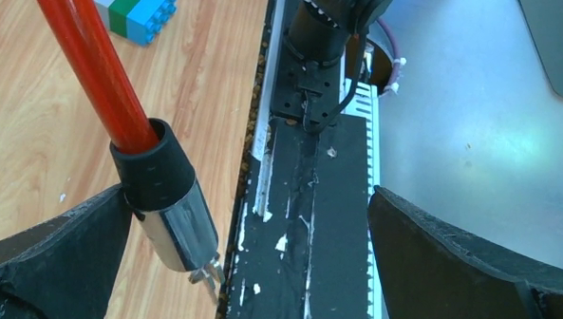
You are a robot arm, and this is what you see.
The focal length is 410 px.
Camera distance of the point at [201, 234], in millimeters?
142 millimeters.
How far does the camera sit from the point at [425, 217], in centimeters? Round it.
12 centimeters.
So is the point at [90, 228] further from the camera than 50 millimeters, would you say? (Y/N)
Y.
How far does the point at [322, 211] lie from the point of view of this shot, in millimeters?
379 millimeters.
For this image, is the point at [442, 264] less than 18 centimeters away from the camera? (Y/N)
Y.
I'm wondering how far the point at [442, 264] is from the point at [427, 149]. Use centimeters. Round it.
38 centimeters.
